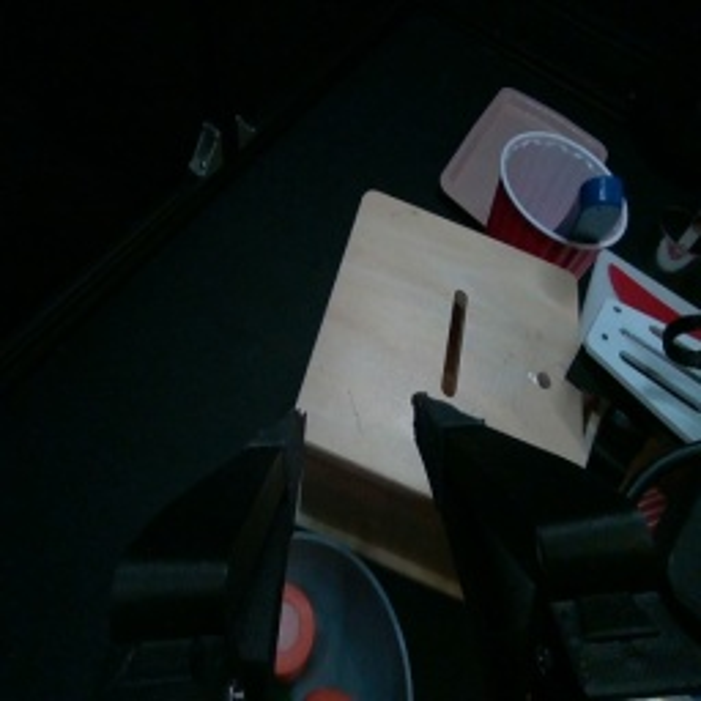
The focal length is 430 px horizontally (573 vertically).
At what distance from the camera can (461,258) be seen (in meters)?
0.252

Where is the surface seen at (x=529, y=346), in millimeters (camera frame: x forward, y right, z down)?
(231, 96, -3)

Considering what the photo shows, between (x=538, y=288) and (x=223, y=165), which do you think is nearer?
(x=538, y=288)

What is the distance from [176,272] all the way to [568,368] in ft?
0.923

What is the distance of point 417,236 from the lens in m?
0.254

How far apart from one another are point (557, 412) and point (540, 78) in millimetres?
454

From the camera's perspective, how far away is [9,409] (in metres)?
0.276

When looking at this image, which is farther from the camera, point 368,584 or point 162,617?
point 368,584

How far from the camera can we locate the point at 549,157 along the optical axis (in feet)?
1.073

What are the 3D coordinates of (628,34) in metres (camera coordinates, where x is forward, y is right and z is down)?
(0.589, 0.384, -0.333)

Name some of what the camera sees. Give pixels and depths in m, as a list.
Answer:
- red cup [535,187]: 0.341 m

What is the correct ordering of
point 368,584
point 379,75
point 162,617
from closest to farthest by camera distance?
1. point 162,617
2. point 368,584
3. point 379,75

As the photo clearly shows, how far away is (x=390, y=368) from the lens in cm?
21.3

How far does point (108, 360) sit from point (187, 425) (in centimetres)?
7.0

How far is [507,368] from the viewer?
0.730 feet

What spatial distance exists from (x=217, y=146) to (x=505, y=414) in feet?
0.935

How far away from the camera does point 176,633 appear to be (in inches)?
2.71

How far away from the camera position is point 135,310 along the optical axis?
31.8cm
